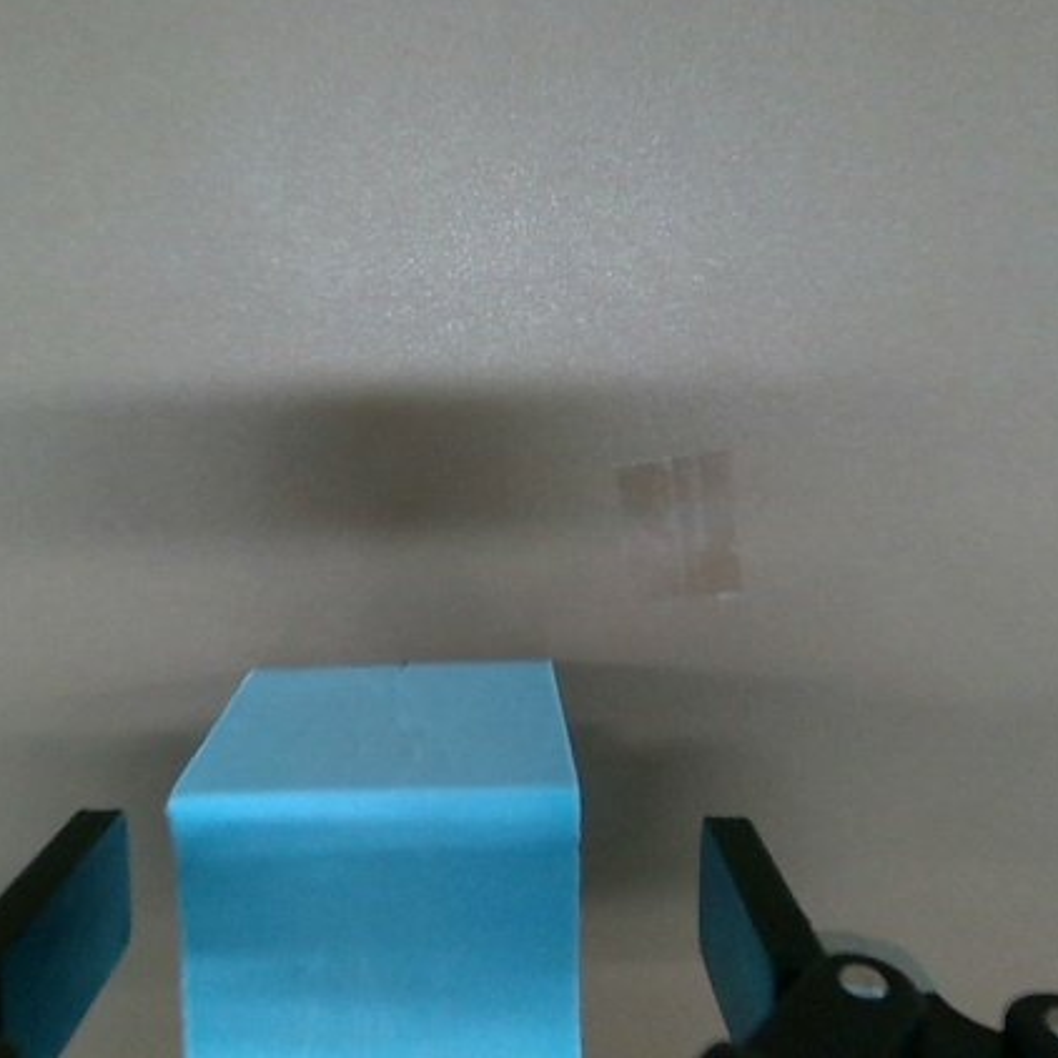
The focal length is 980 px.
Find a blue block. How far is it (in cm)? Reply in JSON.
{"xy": [374, 821], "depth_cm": 14.0}
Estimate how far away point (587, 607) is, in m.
0.198
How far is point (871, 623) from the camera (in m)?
0.197
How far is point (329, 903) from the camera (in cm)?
14.1
